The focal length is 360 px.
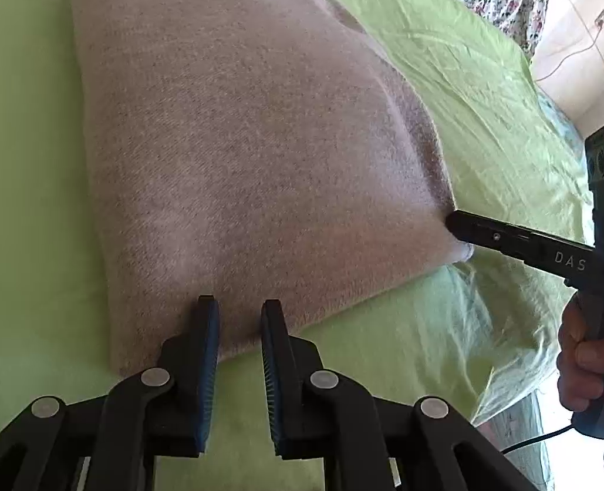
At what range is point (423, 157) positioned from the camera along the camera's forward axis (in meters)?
0.22

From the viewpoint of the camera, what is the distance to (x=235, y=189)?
5.06 inches

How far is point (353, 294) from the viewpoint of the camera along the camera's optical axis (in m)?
0.15

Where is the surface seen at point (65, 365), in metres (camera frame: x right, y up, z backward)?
(-0.078, -0.043, -0.099)

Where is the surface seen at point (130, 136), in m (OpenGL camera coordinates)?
(-0.057, 0.037, -0.109)

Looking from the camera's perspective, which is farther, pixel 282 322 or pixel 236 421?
pixel 236 421

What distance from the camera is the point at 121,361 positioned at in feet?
0.32

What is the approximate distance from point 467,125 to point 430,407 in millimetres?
389

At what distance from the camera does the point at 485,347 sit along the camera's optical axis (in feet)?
0.75

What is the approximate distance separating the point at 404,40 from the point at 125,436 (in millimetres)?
551

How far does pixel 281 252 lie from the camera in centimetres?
13.5

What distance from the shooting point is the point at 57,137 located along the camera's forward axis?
0.13m

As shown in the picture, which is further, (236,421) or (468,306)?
(468,306)

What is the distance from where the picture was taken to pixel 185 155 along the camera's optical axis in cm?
11.9

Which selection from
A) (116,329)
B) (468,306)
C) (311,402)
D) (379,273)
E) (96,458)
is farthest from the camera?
(468,306)

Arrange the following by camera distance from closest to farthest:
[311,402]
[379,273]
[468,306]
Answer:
[311,402] < [379,273] < [468,306]

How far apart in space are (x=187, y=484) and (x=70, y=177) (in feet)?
0.43

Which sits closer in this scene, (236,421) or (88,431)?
(88,431)

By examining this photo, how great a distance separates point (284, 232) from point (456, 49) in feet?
1.97

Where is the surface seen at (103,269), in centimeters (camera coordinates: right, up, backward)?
(-7.4, -1.0, -12.1)

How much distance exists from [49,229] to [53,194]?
0.055ft

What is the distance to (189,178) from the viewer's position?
0.12m

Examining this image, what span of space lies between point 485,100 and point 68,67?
1.761 ft
